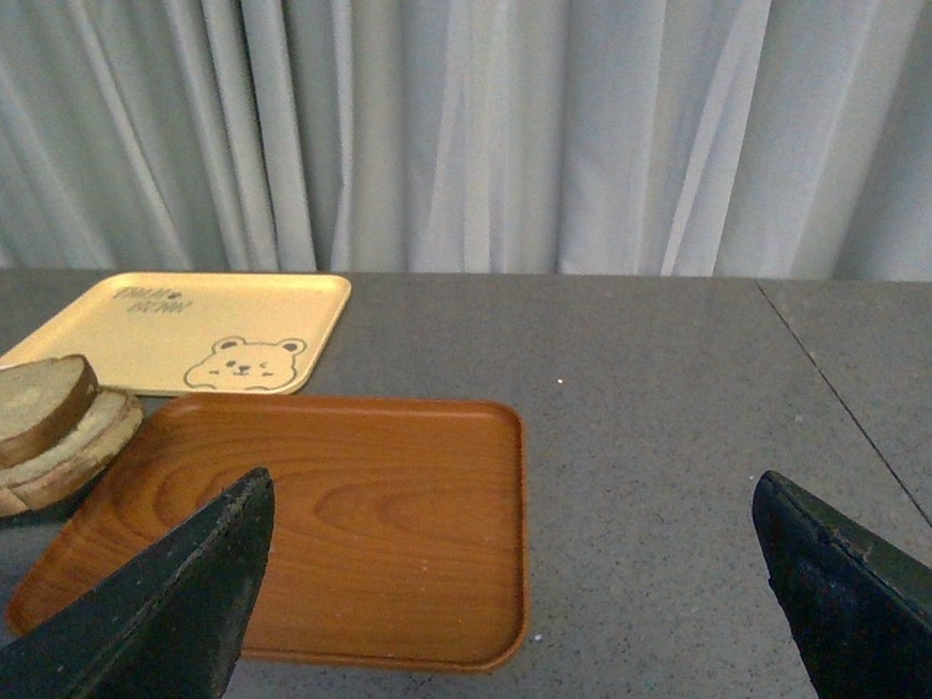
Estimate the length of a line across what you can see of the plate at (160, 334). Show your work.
Real size ≈ 31.4 cm
Edge pixels: (32, 334), (328, 334)
Size in pixels = 328 - 32 = 296 px
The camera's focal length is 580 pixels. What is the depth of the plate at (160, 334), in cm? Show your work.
Depth = focal length · real size / size in pixels = 580 · 31.4 / 296 = 61.5 cm
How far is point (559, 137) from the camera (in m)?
0.63
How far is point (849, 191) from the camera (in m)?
0.65
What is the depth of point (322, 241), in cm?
72.1
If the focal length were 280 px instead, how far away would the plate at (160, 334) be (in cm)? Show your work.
Depth = focal length · real size / size in pixels = 280 · 31.4 / 296 = 29.7 cm
